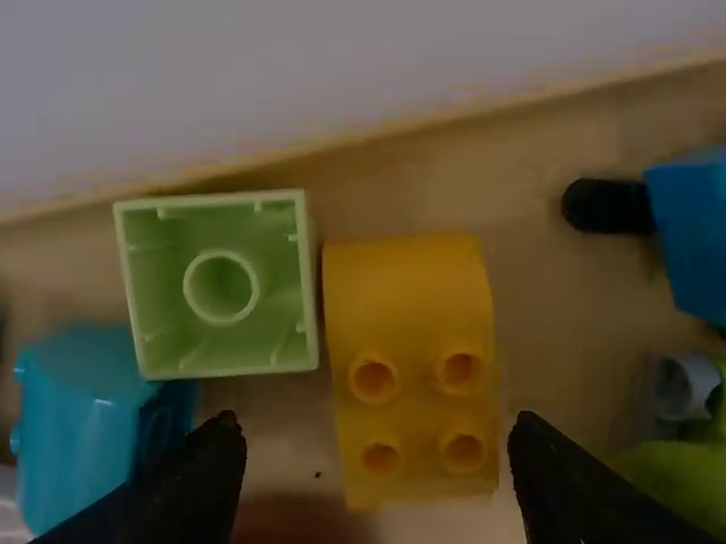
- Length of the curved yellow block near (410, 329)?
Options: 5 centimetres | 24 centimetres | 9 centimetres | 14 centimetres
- 5 centimetres
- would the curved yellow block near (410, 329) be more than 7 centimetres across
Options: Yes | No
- No
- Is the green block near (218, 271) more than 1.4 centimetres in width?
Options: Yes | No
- Yes
